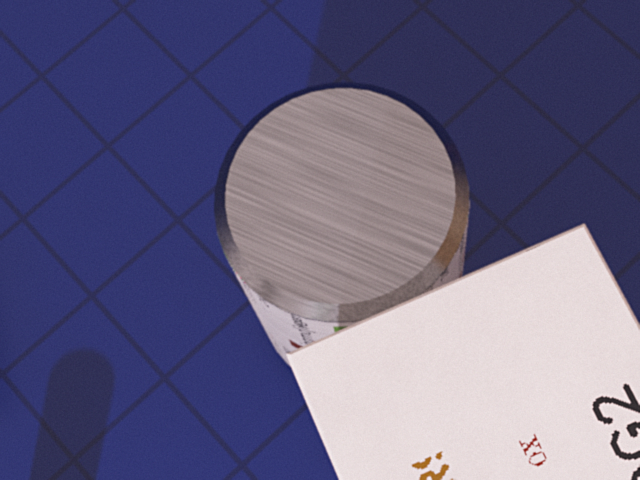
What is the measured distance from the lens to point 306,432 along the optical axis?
1.369ft

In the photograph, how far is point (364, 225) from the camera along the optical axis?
32.4 centimetres

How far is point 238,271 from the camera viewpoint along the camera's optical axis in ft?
1.071

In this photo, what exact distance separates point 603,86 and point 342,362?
0.815 feet

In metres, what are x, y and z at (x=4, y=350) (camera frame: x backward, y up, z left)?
(-0.437, -0.042, 0.120)

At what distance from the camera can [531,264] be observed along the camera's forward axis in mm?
247

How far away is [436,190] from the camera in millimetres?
326

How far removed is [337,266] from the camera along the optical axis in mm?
321

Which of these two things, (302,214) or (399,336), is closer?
(399,336)

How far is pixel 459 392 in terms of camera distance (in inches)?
9.43

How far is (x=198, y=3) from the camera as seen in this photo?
1.570ft

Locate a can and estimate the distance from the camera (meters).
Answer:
(340, 209), 0.326 meters

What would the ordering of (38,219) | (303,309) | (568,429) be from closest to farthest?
(568,429), (303,309), (38,219)

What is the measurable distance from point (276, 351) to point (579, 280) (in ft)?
0.653

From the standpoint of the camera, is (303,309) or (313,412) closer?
(313,412)

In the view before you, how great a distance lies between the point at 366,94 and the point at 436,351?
0.116 meters

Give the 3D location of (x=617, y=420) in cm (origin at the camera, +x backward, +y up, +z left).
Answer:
(-23.5, -3.7, -6.1)

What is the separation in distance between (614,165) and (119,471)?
21.9 centimetres
